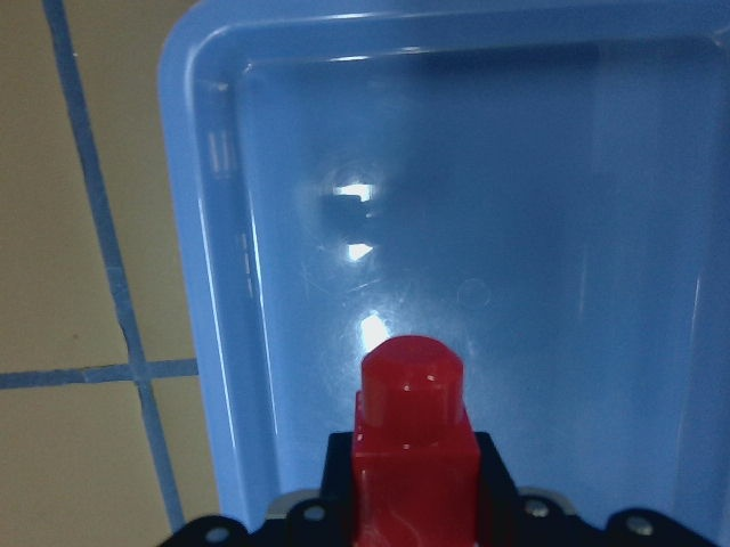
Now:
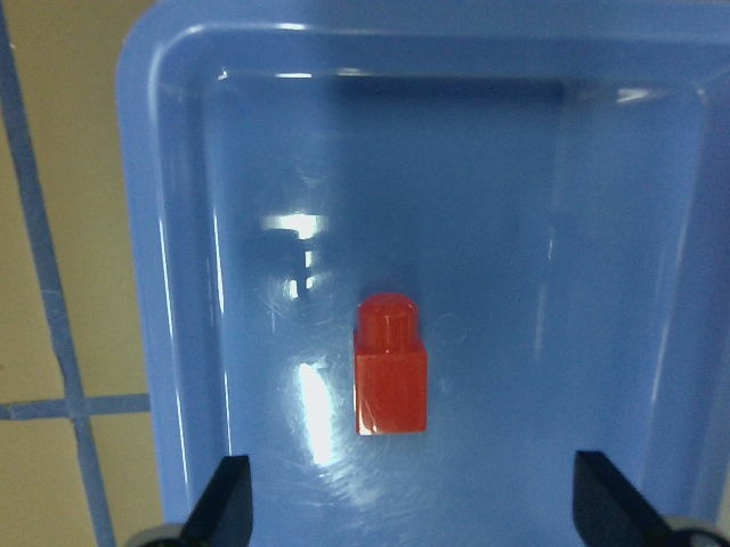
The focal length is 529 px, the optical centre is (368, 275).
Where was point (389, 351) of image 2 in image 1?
moved
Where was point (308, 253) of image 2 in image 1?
moved
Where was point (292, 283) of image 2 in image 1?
moved
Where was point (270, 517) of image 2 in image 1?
hidden
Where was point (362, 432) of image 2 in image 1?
moved
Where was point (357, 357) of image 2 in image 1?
moved
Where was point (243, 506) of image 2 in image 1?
on the gripper
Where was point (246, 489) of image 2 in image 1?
on the gripper
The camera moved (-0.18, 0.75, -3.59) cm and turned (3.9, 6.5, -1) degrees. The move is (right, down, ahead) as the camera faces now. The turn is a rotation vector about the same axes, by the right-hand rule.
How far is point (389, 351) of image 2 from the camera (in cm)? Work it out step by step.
Same point in image 1: it moved, so can't triangulate
Estimated depth ≈ 22.8 cm
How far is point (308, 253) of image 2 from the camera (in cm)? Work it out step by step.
Same point in image 1: it moved, so can't triangulate
Estimated depth ≈ 24.6 cm
